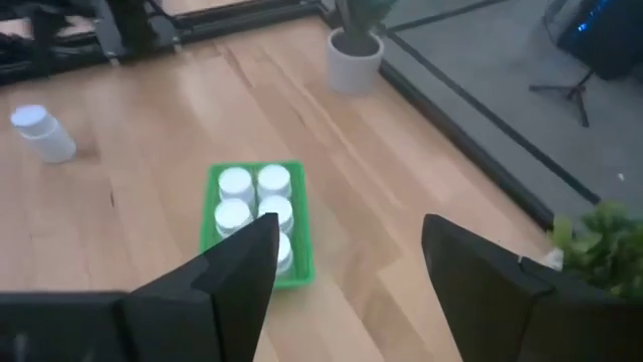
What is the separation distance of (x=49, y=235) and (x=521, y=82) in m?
2.504

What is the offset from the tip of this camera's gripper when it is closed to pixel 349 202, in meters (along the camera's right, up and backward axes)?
(0.029, -0.012, -0.341)

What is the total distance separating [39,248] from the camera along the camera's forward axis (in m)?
0.371

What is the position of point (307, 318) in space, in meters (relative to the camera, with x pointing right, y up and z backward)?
(-0.013, -0.152, -0.359)

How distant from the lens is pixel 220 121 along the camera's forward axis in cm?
51.1

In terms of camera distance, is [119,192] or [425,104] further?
[425,104]

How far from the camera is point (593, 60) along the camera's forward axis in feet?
7.469

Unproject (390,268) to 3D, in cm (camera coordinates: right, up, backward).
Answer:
(8.7, -10.9, -40.2)

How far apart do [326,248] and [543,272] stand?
0.349 meters

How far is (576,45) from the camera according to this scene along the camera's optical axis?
2354 millimetres

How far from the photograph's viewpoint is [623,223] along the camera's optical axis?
12.48 inches

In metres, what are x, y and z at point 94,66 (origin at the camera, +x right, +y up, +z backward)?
(-0.386, 0.194, -0.554)

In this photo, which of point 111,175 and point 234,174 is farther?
point 111,175

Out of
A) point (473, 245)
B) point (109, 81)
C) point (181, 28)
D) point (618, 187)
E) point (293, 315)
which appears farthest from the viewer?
point (618, 187)

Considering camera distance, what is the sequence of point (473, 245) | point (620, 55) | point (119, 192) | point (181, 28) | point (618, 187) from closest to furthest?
1. point (473, 245)
2. point (119, 192)
3. point (181, 28)
4. point (618, 187)
5. point (620, 55)

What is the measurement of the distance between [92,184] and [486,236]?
531mm

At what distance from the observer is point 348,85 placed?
557 millimetres

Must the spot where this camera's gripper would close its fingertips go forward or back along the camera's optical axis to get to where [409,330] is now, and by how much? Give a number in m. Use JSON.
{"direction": "forward", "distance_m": 0.255}

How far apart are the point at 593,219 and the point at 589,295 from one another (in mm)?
358

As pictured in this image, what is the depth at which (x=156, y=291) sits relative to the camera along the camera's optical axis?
6.1 centimetres

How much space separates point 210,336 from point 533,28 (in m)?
3.264

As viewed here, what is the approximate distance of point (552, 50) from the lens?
2393 millimetres

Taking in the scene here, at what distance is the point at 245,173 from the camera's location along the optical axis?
14.57 inches

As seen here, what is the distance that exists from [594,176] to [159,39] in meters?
2.093

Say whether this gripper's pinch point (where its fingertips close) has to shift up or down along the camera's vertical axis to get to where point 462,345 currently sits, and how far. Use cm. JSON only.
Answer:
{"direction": "down", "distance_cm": 2.4}

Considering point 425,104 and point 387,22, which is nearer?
point 425,104

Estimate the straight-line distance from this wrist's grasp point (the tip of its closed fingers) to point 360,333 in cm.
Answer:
29.0
